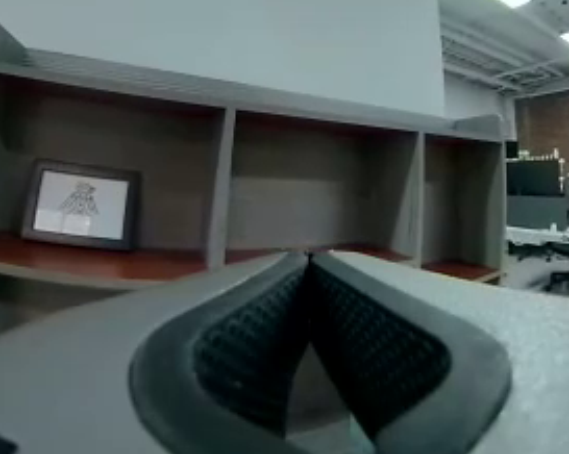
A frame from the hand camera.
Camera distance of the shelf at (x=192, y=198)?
18.8 inches.
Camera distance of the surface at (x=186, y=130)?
17.7 inches.
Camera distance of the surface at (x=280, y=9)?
18.4 inches.
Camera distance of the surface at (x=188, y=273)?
15.5 inches.
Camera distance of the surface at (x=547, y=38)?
104.8 inches.
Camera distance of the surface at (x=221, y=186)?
14.3 inches.
